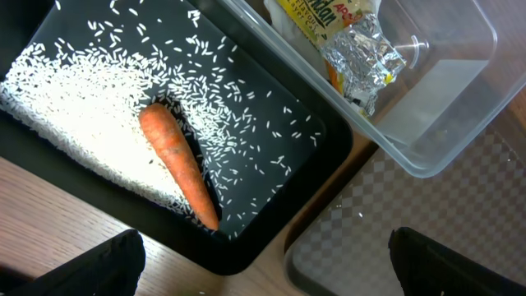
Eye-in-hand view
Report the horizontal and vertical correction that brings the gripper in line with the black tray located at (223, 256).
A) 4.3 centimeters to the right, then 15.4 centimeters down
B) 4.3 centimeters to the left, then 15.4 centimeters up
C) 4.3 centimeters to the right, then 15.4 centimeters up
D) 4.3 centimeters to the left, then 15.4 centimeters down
D

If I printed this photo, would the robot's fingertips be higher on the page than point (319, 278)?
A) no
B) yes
B

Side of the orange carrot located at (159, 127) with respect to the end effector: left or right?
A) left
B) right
A

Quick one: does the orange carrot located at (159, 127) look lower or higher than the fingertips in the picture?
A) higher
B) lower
A

